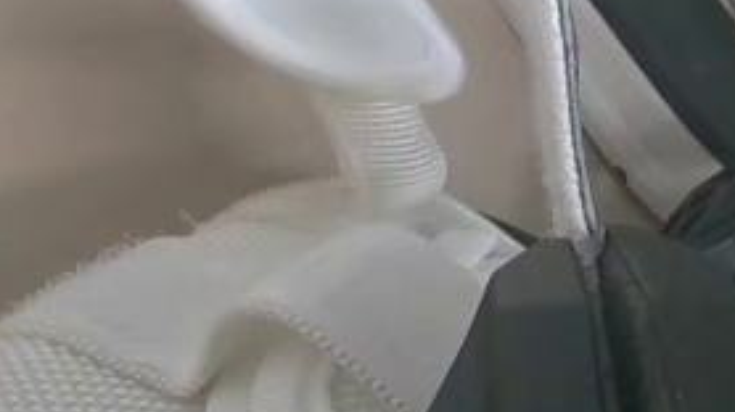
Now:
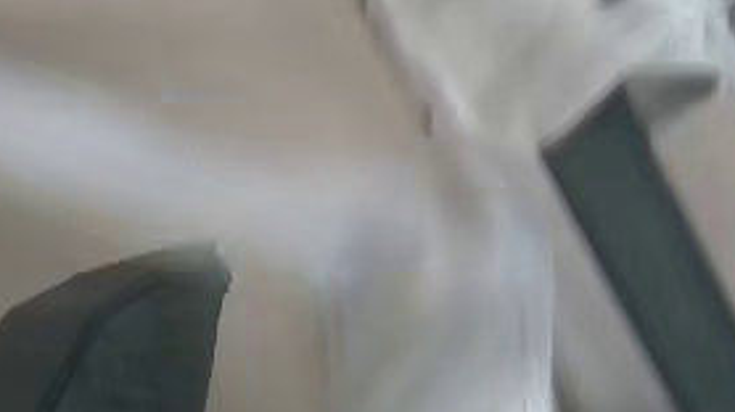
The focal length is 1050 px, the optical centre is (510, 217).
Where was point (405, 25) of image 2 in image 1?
out of view
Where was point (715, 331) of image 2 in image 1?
[716, 55]
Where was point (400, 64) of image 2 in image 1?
out of view
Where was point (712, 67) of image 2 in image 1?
out of view
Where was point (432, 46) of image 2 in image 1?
out of view
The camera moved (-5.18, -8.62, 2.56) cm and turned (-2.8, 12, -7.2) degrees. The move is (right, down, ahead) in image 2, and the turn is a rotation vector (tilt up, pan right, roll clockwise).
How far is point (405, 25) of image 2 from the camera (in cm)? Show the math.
Match in image 1: out of view, so can't triangulate
Estimated depth ≈ 26.2 cm
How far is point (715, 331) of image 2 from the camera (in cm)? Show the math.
Match in image 1: (716, 55)
Lens distortion: small
Without the rotation = (716, 55) rotated by (2.8, -12, 7.2) degrees = (516, 19)
Disparity in y = 19 - 331 = -312 px
Pixels from centre = 19 - 217 = -198 px
Depth = (focal length × move down - pixels from centre × move ahead) / disparity = (1050 × (-8.62) - (-198) × 2.56) / (-312) = (-9051 - (-506.88)) / (-312) = -8544.12 / (-312) = 27.4 cm
